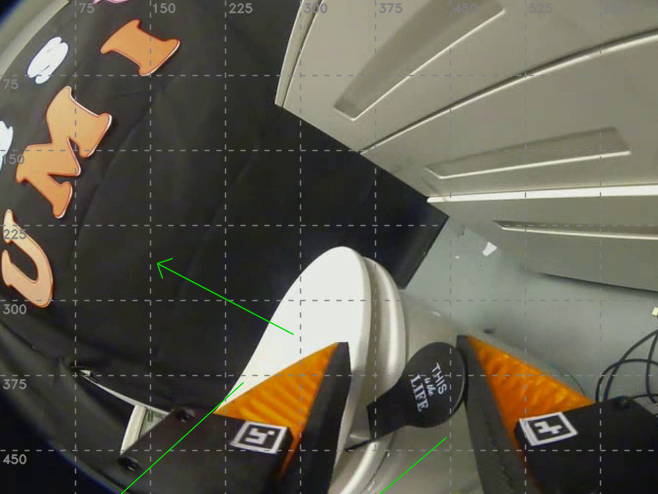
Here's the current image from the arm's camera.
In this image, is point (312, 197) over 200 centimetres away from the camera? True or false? false
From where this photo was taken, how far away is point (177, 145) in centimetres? 78.7 centimetres
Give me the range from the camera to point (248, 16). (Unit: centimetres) 69.9 centimetres
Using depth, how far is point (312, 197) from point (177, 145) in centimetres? 44.1 centimetres
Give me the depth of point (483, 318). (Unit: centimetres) 61.3 centimetres
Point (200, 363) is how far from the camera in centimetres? 105.2 centimetres
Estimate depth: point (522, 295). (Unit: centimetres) 54.7 centimetres
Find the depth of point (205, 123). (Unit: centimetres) 78.9 centimetres
